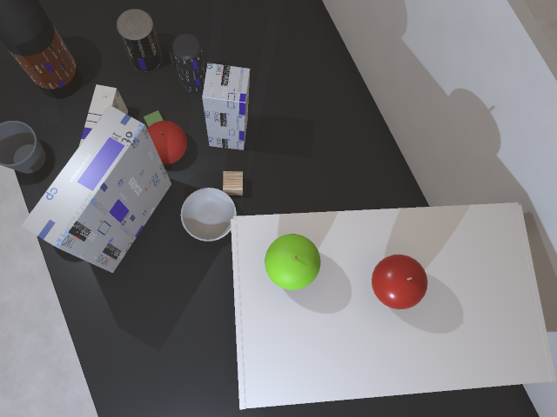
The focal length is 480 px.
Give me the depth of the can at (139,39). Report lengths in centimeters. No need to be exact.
88 cm or so.
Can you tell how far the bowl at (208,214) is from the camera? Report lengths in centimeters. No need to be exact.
The camera is 93 cm from the bowl at (208,214).
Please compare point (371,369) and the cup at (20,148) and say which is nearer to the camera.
Point (371,369).
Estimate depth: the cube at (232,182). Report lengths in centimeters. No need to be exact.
Around 91 cm.
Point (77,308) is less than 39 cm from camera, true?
No.
